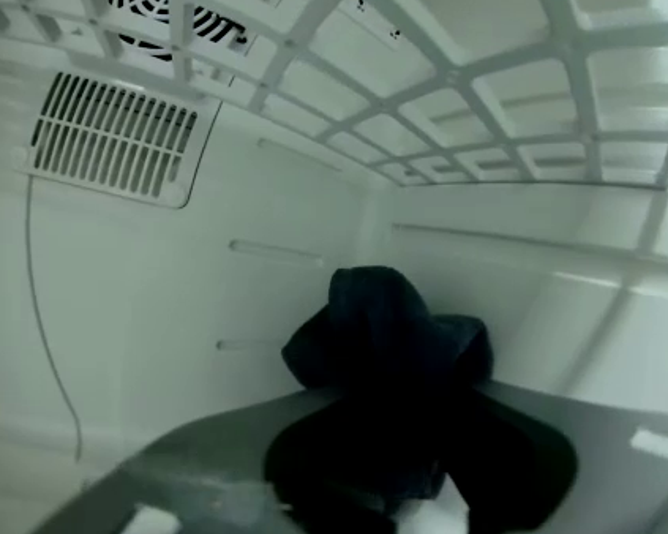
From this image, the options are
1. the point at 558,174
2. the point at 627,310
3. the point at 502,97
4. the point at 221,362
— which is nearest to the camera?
the point at 627,310

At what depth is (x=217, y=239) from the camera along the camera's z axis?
135 millimetres

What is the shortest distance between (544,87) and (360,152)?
0.382 ft

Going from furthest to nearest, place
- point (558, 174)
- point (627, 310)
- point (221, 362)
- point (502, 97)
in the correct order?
point (221, 362) → point (502, 97) → point (558, 174) → point (627, 310)

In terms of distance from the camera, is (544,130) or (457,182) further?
(457,182)

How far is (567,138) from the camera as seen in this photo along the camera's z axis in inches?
1.73

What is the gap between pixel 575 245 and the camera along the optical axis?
0.200ft

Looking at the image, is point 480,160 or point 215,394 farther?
point 215,394

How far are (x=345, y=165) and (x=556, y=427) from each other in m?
0.173

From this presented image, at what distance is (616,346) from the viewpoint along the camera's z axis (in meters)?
0.044

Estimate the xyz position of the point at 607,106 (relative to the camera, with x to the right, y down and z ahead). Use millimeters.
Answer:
(112, -71, 45)

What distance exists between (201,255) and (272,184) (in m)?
0.056

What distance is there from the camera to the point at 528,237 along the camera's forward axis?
0.079m

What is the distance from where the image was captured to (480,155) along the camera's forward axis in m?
0.103

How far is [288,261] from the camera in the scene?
15.5 centimetres

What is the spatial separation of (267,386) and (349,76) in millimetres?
179

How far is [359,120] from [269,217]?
0.081m

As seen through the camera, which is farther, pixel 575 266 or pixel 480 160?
pixel 480 160

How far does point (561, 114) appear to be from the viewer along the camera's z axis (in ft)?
0.211

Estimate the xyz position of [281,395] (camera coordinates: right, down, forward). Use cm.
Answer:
(-4.1, 9.2, 16.9)

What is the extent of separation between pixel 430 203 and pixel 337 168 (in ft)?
0.223

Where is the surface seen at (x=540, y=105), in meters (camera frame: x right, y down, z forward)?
(0.097, -0.083, 0.073)

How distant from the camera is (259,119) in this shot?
0.130 metres
